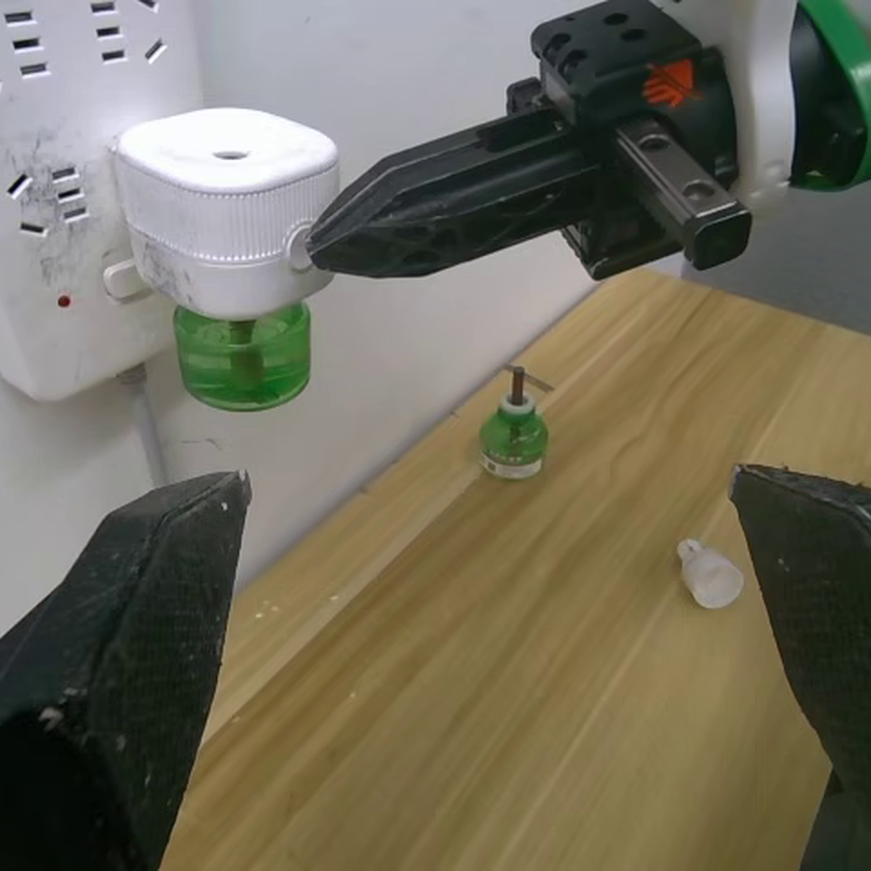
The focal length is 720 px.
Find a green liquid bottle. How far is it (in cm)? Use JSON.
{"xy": [240, 354], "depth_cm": 21.4}
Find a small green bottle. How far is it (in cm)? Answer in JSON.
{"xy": [510, 436], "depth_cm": 44.9}
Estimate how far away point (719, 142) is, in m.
0.169
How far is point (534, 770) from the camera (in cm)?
32.3
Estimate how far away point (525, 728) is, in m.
0.338
